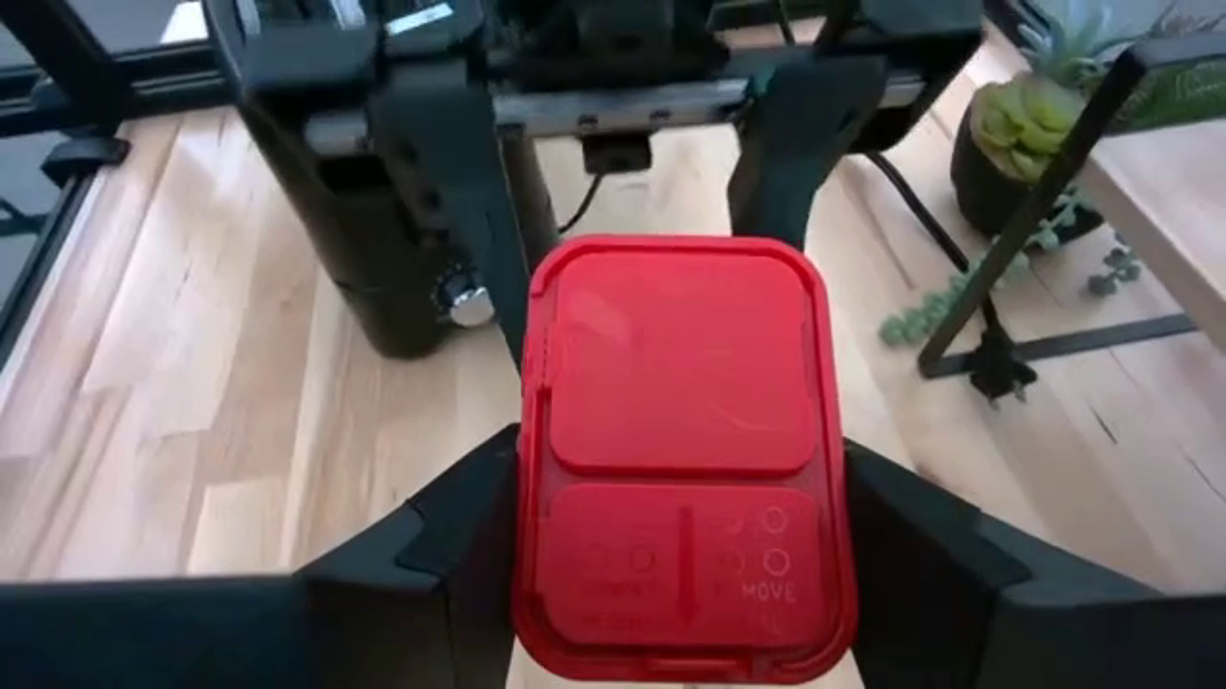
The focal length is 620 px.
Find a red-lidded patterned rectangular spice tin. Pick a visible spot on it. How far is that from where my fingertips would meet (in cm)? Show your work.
Where the fingertips would meet: at (676, 454), depth: about 10.9 cm
Red-lidded patterned rectangular spice tin: at (682, 450), depth: about 8.6 cm
Forward = object depth - fingertip depth = 8.6 - 10.9 = -2.3 cm
Right of the fingertips: about -0.1 cm
Down from the fingertips: about -0.4 cm
Distance = sqrt(forward^2 + right^2 + down^2) = sqrt((-2.3)^2 + (-0.1)^2 + (-0.4)^2) = 2.3 cm
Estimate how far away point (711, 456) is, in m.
0.085
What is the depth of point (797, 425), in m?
0.087
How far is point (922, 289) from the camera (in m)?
0.359
